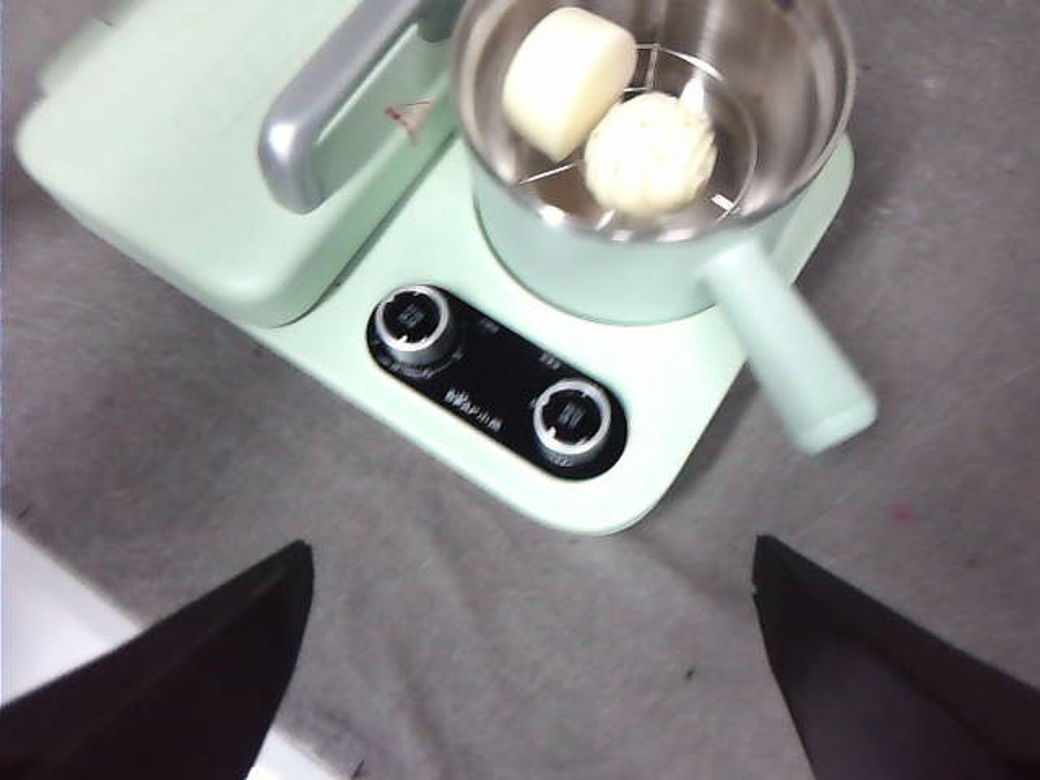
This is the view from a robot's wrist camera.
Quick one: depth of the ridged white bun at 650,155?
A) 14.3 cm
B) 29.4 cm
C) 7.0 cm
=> B
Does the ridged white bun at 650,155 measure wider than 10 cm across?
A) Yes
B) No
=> B
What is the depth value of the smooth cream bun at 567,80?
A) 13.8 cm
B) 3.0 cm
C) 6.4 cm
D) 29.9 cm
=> D
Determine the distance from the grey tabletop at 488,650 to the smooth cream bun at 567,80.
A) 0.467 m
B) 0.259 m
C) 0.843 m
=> B
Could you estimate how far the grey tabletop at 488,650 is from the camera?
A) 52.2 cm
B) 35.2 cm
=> B
